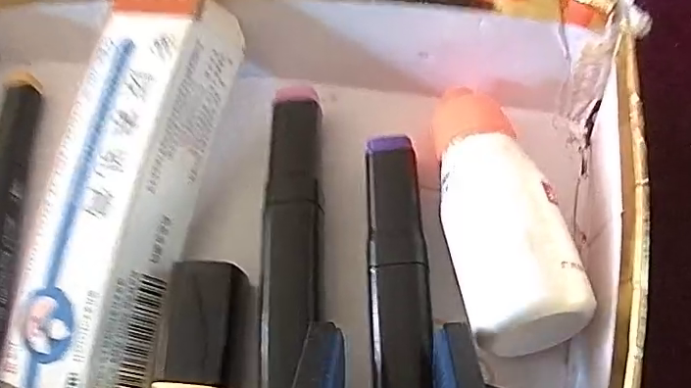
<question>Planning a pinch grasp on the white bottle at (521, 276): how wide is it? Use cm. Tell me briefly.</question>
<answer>Something like 2.6 centimetres.</answer>
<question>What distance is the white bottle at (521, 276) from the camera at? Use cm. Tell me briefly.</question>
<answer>The white bottle at (521, 276) sits about 12.0 centimetres away.</answer>
